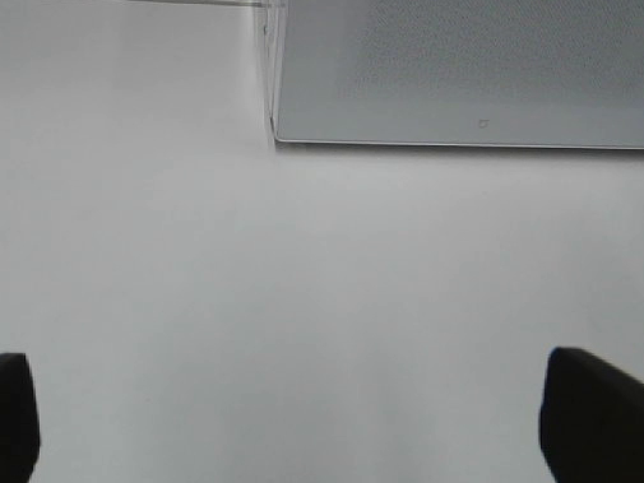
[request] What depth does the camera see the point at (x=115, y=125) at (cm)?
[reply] Somewhere near 53 cm.
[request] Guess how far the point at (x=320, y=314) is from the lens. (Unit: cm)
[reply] Roughly 43 cm.
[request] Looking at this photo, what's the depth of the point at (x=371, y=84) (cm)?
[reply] The camera is 47 cm from the point at (x=371, y=84).
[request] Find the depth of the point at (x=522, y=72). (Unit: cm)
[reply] About 47 cm.
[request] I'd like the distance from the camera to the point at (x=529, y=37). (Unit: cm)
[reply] Somewhere near 45 cm.
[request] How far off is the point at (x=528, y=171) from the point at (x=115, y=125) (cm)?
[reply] It's about 35 cm.
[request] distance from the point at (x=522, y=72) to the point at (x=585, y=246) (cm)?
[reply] 14 cm
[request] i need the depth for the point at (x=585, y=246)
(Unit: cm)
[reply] About 49 cm.
